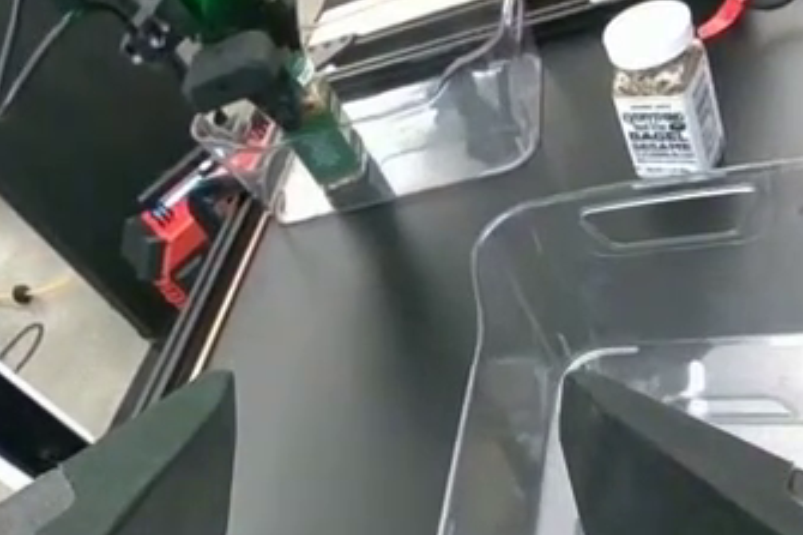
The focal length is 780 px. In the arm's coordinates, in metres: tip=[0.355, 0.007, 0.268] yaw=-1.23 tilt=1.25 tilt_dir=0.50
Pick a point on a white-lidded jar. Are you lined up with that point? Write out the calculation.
White-lidded jar: at (662, 87)
Spot straight below the gripper: below the picture
Error right in the picture ≈ 0.101 m
Error up in the picture ≈ 0.310 m
Picture right, in the arm's axes = (cos(yaw), sin(yaw)) = (cos(-1.23), sin(-1.23)) = (0.334, -0.942)
Picture up, in the arm's axes = (-sin(yaw), cos(yaw)) = (0.942, 0.334)
Move = error right × picture right + error up × picture up = 0.101 × (0.334, -0.942) + 0.310 × (0.942, 0.334) = (0.326, 0.008) m
New position = tip + move = (0.355, 0.007) + (0.326, 0.008) = (0.681, 0.015) m
Length of the move = √(0.326² + 0.008²) = 0.326 m
Lined up (within 0.02 m)? 0.326 ≥ 0.02, so no
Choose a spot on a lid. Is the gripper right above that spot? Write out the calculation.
Lid: at (650, 32)
Spot straight below the gripper: below the picture
Error right in the picture ≈ 0.105 m
Error up in the picture ≈ 0.326 m
Picture right, in the arm's axes = (cos(yaw), sin(yaw)) = (cos(-1.23), sin(-1.23)) = (0.334, -0.942)
Picture up, in the arm's axes = (-sin(yaw), cos(yaw)) = (0.942, 0.334)
Move = error right × picture right + error up × picture up = 0.105 × (0.334, -0.942) + 0.326 × (0.942, 0.334) = (0.342, 0.010) m
New position = tip + move = (0.355, 0.007) + (0.342, 0.010) = (0.697, 0.017) m
Length of the move = √(0.342² + 0.010²) = 0.342 m
Lined up (within 0.02 m)? 0.342 ≥ 0.02, so no
